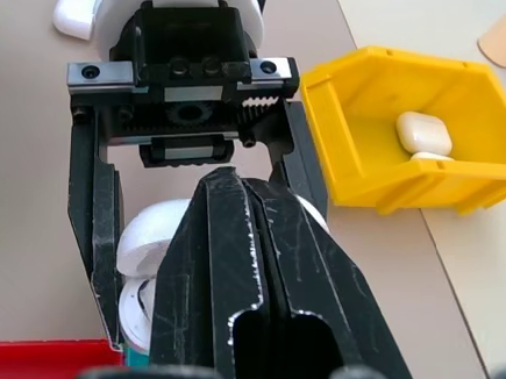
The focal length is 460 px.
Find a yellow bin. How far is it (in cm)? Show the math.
Location: (356, 94)
Edge pixels: (403, 52), (448, 206)
Span in pixels = √((448 − 403)² + (206 − 52)²) = 160 px
Actual span ≈ 13.1 cm
Distance = focal length × actual span / span in pixels = 460 × 13.1 / 160 = 37.7 cm
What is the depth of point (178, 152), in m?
0.177
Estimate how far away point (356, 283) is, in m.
0.065
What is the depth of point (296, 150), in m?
0.150
